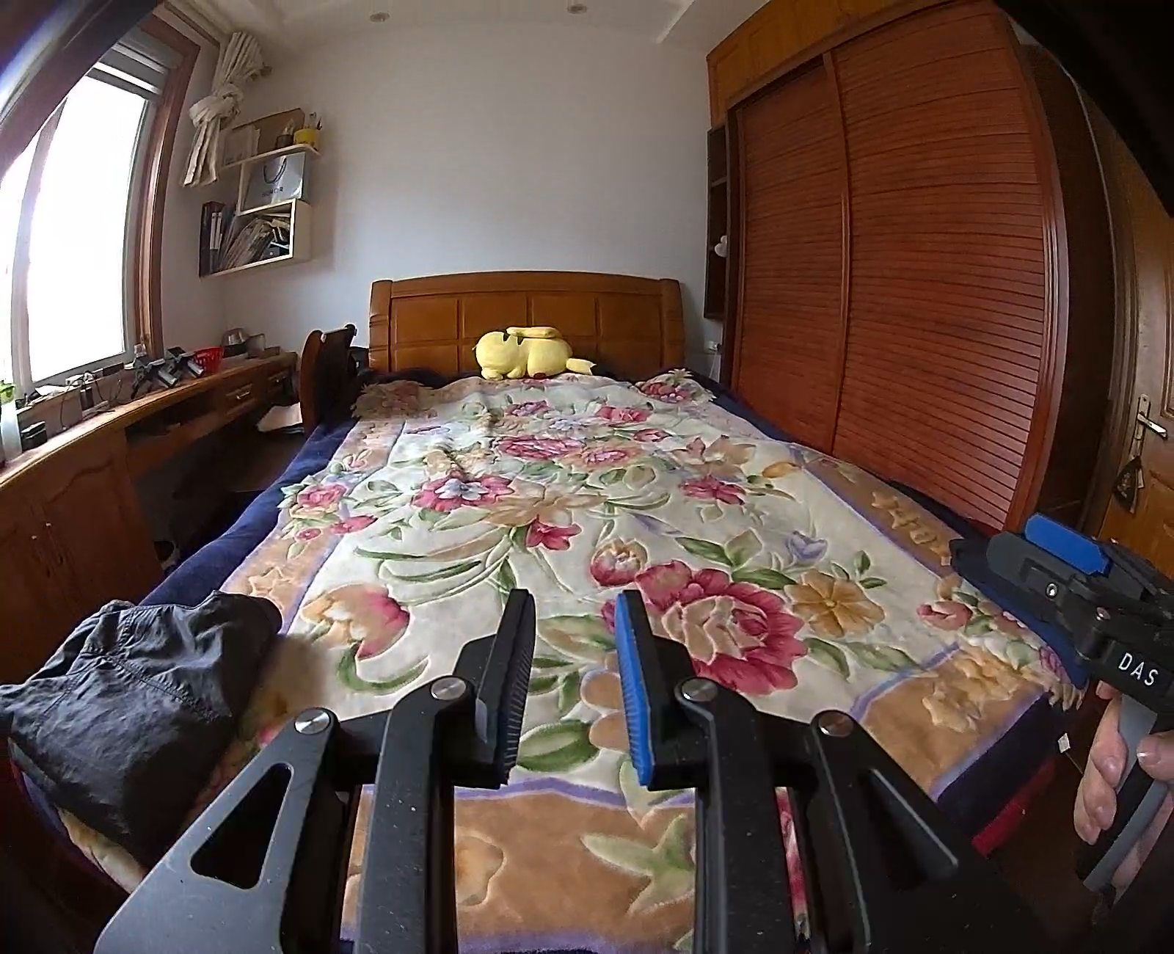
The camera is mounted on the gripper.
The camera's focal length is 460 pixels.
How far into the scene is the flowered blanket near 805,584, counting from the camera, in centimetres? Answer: I'd estimate 60.0 centimetres.
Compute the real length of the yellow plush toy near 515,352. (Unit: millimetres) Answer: Around 363 millimetres, longest side.
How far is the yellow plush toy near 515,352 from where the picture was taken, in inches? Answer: Its depth is about 64.2 inches.
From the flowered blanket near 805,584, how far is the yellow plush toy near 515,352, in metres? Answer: ~1.350 metres
